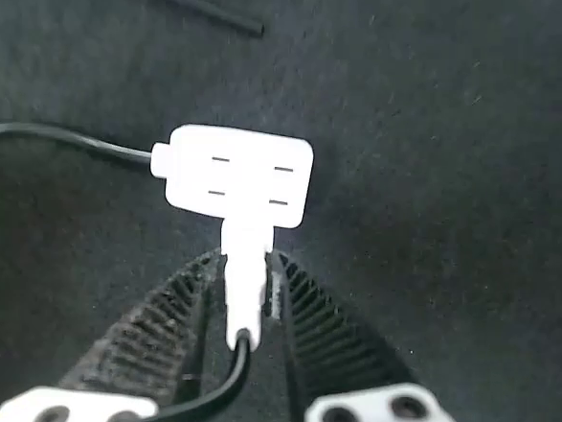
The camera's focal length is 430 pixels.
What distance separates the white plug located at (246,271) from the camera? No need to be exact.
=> 13 centimetres, roughly.
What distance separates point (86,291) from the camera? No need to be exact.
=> 18 centimetres, roughly.
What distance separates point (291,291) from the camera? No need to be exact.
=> 11 centimetres, roughly.
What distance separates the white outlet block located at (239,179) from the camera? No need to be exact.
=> 15 centimetres, roughly.
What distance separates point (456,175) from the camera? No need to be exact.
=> 17 centimetres, roughly.
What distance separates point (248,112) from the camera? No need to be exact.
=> 17 centimetres, roughly.
